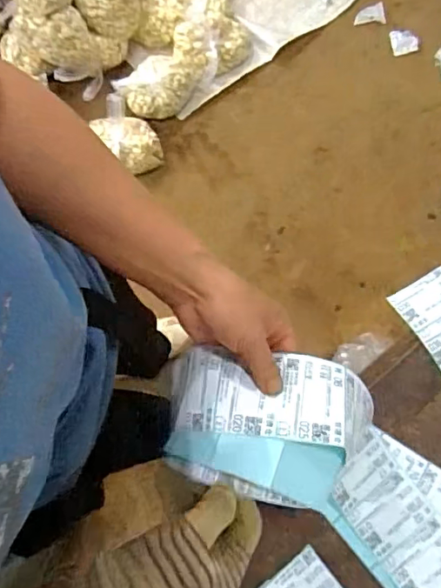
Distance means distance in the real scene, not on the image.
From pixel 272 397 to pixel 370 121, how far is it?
1152 millimetres

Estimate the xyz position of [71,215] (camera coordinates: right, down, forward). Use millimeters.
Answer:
(-105, -56, 373)

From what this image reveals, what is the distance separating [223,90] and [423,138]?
55.2 centimetres

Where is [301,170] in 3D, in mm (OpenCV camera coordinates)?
(212, -322, 1339)

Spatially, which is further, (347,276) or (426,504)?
(347,276)

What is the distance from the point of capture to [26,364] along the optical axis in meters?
0.249

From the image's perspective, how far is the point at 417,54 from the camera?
4.532ft

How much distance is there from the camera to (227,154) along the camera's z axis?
1344mm

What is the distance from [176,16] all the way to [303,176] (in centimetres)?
53.9

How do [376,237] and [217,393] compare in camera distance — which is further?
[376,237]

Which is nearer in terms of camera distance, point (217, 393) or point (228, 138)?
point (217, 393)

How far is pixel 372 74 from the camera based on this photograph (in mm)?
1379

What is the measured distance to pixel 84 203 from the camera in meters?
0.371

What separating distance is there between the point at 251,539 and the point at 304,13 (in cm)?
140.9

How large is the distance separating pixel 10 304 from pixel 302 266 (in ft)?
3.684

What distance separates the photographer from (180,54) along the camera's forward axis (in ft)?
4.398

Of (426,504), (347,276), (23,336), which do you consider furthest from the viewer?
(347,276)

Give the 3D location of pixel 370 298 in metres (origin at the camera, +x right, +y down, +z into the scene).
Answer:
(0.375, 0.011, 1.288)

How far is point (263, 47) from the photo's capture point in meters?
1.364

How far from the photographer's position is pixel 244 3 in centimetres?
143.2

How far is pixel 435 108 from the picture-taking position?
4.429 ft

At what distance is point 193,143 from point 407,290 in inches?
37.30

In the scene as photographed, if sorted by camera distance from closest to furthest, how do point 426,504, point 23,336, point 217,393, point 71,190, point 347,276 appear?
point 23,336 < point 71,190 < point 217,393 < point 426,504 < point 347,276
